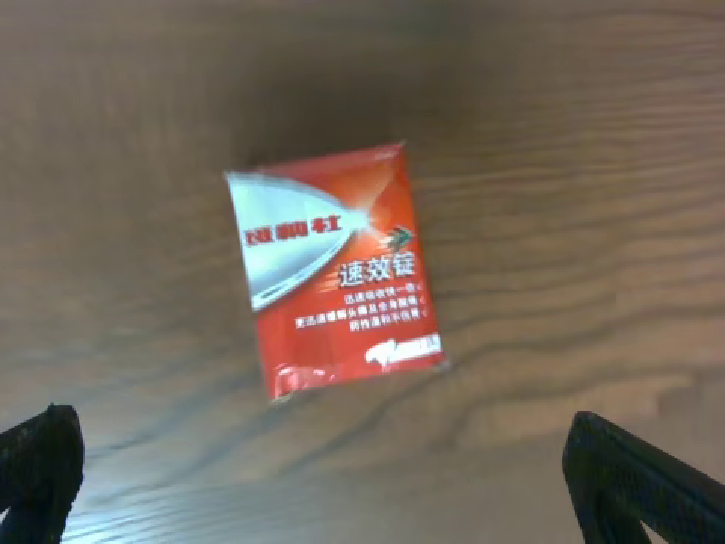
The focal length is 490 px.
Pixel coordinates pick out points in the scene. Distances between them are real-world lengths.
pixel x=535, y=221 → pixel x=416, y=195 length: 5.9 cm.
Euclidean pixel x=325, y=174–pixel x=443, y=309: 8.6 cm.
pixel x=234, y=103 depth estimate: 21.2 cm.
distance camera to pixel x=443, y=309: 22.8 cm.
